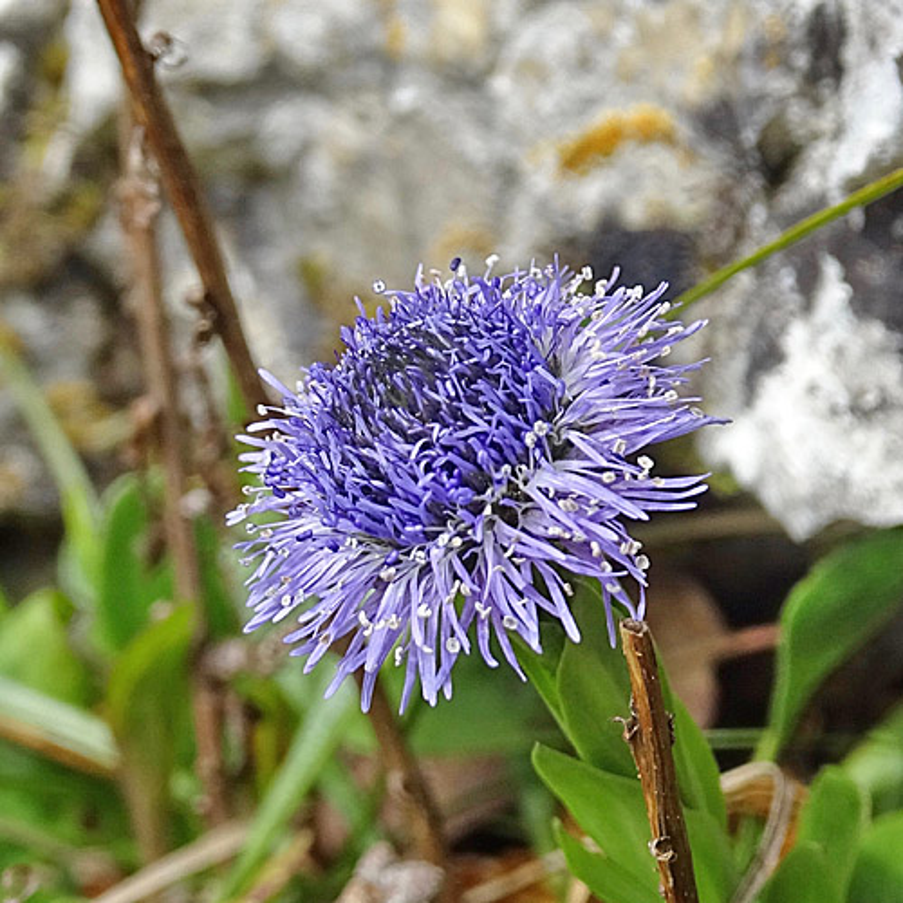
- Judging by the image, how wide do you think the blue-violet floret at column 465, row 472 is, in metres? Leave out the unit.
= 0.024
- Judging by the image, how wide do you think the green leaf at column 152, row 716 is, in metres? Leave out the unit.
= 0.005
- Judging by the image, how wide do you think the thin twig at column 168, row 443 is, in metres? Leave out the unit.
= 0.002
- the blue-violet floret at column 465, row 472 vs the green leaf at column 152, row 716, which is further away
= green leaf
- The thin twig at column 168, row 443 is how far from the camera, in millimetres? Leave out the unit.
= 104
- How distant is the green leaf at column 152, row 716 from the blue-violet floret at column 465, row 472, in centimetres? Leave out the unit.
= 4.2
